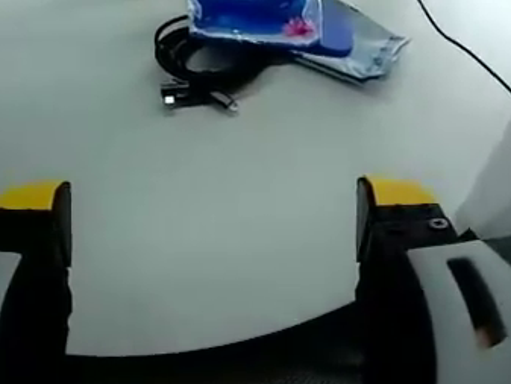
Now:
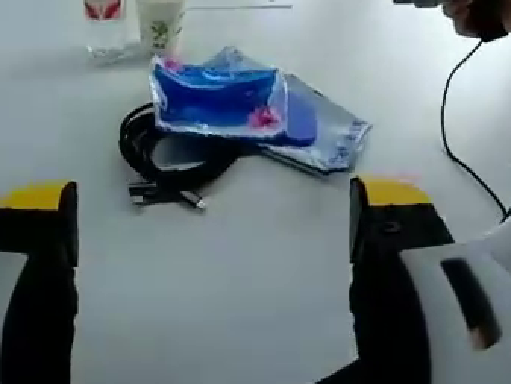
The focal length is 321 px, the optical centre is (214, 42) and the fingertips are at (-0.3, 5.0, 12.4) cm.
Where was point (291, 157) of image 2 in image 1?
[326, 64]
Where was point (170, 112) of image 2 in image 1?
[205, 20]
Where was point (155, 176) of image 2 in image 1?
[187, 78]
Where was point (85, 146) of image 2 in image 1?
[122, 60]
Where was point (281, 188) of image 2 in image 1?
[315, 96]
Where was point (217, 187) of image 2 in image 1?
[250, 90]
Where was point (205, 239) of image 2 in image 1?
[234, 142]
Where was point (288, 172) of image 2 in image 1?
[323, 80]
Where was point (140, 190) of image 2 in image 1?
[172, 92]
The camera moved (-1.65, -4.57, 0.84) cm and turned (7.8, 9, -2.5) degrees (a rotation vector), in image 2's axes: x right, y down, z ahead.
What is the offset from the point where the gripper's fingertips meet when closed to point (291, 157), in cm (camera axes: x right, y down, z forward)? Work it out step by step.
In image 1: (326, 64)
Lens distortion: too large to triangulate
Depth: about 28.4 cm
Right of the camera: about 7.4 cm
Down from the camera: about 10.8 cm
Offset = (right, down, depth) - fingertips = (7.4, 10.8, 28.4) - (-0.3, 5.0, 12.4) = (7.7, 5.8, 16.0) cm
Between the fingers? no
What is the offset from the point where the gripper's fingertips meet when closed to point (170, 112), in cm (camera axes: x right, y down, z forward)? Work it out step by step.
In image 1: (205, 20)
Lens distortion: small
Corrected for the turn = (205, 20) rotated by (-7.8, -9, 2.5) degrees = (154, 62)
Parallax in y = 62 - 112 = -50 px
Pixels from centre = 62 - 42 = 20 px
Depth = (focal length * move down - pixels from centre * move ahead) / parallax = (321 * (-4.57) - 20 * 0.84) / (-50) = (-1466.97 - 16.8) / (-50) = -1483.77 / (-50) = 29.7 cm
Right of the camera = (x - centre x) * depth / focal length = (170 - 214) * 29.7 / 321 = -4.1 cm
Down from the camera = (y - centre y) * depth / focal length = (112 - 42) * 29.7 / 321 = 6.5 cm
Offset = (right, down, depth) - fingertips = (-4.1, 6.5, 29.7) - (-0.3, 5.0, 12.4) = (-3.8, 1.5, 17.3) cm
Between the fingers? no
